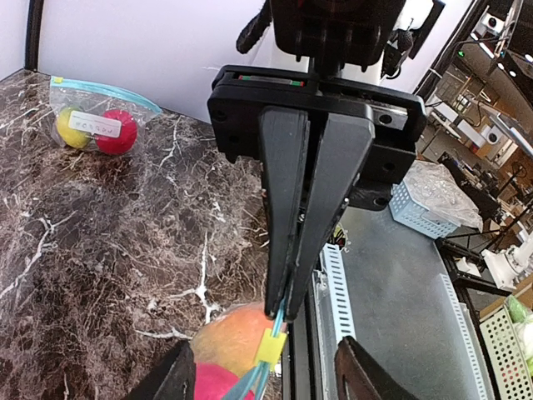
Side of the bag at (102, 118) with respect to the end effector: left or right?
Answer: left
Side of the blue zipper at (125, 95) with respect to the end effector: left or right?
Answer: left
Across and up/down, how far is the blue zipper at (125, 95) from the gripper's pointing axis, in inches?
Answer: left 8.3 / up 3.1
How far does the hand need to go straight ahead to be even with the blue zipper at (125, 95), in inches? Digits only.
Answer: 14.0
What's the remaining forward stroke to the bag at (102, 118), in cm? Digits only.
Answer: 33.7
